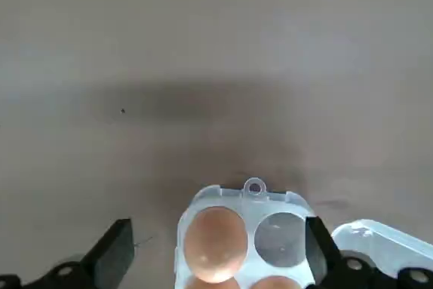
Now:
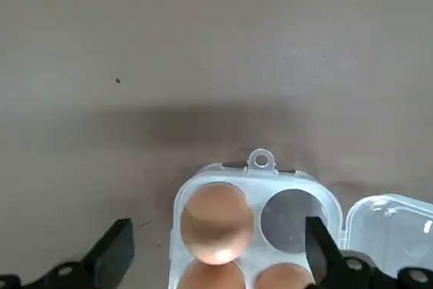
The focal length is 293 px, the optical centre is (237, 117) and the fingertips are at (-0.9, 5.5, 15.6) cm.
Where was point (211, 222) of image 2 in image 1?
[210, 244]
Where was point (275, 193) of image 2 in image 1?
[267, 216]
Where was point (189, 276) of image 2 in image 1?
[192, 288]
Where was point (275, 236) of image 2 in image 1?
[268, 253]
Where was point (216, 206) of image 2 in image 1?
[214, 229]
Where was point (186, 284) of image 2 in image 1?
out of view
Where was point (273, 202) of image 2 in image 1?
[265, 224]
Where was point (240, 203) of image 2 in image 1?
[236, 225]
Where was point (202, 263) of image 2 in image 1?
[203, 282]
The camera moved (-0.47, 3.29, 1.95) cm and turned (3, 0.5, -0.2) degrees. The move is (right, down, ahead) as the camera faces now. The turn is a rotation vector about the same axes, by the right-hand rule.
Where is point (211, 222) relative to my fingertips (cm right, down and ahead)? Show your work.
Match in image 1: (210, 244)
Lens distortion: small
With the camera's turn undone = (210, 244) rotated by (-3, -0.5, 0.2) degrees = (206, 263)
Disparity in y = 263 − 222 = 41 px
Pixels from centre = 263 − 117 = 146 px
Depth = (focal length × move down − pixels from centre × move ahead) ÷ disparity = (293 × 3.29 − 146 × 1.95) ÷ 41 = (963.97 − 284.7) ÷ 41 = 679.27 ÷ 41 = 16.6 cm
Right of the camera = (x − centre x) × depth ÷ focal length = (211 − 237) × 16.6 ÷ 293 = -1.5 cm
Down from the camera = (y − centre y) × depth ÷ focal length = (222 − 117) × 16.6 ÷ 293 = 5.9 cm
Offset = (right, down, depth) − fingertips = (-1.5, 5.9, 16.6) − (-0.9, 5.5, 15.6) = (-0.6, 0.4, 1.0) cm
Between the fingers? maybe
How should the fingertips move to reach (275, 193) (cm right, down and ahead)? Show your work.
Match in image 1: (267, 216)
Lens distortion: small
With the camera's turn undone = (267, 216) rotated by (-3, -0.5, 0.2) degrees = (265, 233)
Disparity in y = 233 − 193 = 40 px
Pixels from centre = 233 − 117 = 116 px
Depth = (focal length × move down − pixels from centre × move ahead) ÷ disparity = (293 × 3.29 − 116 × 1.95) ÷ 40 = (963.97 − 226.2) ÷ 40 = 737.77 ÷ 40 = 18.4 cm
Right of the camera = (x − centre x) × depth ÷ focal length = (275 − 237) × 18.4 ÷ 293 = 2.4 cm
Down from the camera = (y − centre y) × depth ÷ focal length = (193 − 117) × 18.4 ÷ 293 = 4.8 cm
Offset = (right, down, depth) − fingertips = (2.4, 4.8, 18.4) − (-0.9, 5.5, 15.6) = (3.3, -0.7, 2.8) cm
Between the fingers? no
